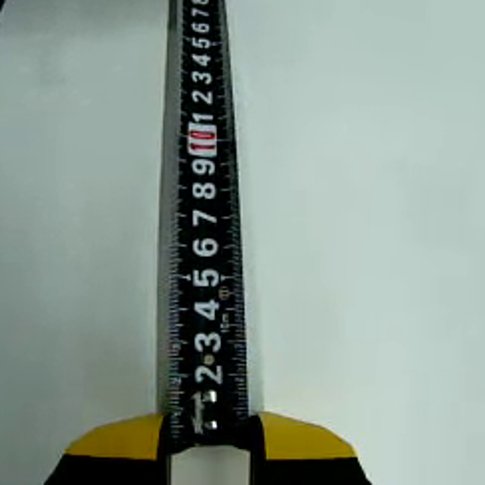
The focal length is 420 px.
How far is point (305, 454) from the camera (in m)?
0.08
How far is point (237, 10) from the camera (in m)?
0.19
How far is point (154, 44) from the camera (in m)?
0.18
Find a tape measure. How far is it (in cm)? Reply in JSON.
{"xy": [209, 412], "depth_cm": 10.5}
